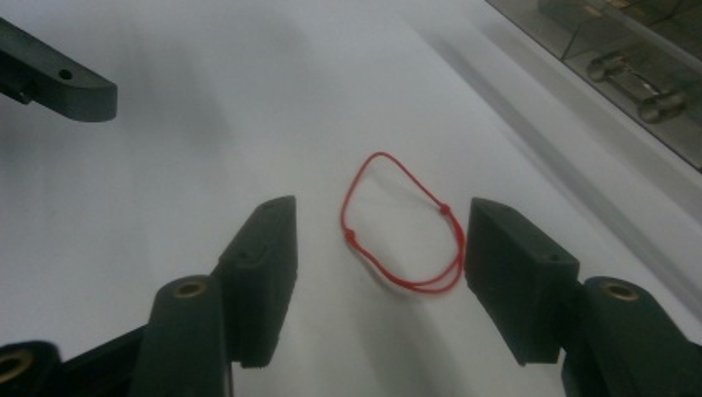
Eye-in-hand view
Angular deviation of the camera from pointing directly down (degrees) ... 33
